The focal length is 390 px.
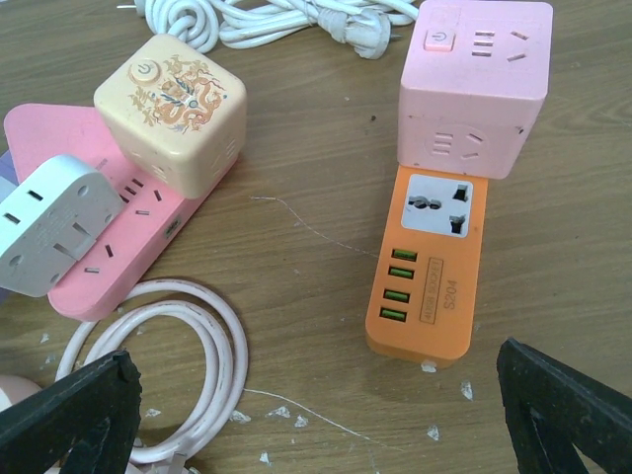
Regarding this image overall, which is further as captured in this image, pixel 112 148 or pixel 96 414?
pixel 112 148

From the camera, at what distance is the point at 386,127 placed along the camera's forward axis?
10.55 inches

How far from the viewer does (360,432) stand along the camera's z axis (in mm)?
194

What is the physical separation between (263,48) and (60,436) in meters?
0.317

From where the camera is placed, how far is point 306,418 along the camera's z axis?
0.659 ft

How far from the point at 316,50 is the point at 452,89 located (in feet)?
0.594

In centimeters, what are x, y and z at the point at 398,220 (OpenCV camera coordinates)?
(4.3, -0.9, 20.4)

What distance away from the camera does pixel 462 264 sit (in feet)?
0.622

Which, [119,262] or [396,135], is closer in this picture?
[119,262]

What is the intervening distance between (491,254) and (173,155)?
7.04 inches

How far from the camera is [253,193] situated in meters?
0.263

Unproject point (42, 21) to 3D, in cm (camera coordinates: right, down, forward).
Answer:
(-27.9, -22.1, 38.9)

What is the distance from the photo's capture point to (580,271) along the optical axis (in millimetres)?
210

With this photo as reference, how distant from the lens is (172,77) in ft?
0.618

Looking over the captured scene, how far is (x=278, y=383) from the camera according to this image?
0.210 m

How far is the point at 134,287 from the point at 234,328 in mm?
71

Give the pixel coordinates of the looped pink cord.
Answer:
[224, 367]

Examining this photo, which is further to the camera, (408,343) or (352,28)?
(352,28)
